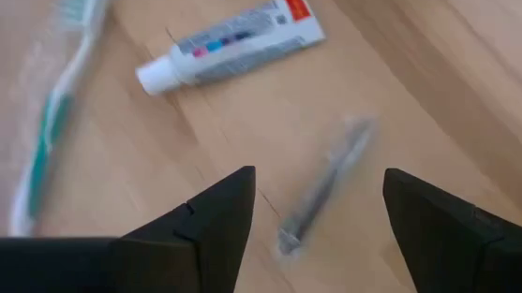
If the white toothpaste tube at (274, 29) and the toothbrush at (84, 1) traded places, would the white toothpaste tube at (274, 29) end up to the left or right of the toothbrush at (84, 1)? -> left
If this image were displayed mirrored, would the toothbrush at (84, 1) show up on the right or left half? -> right
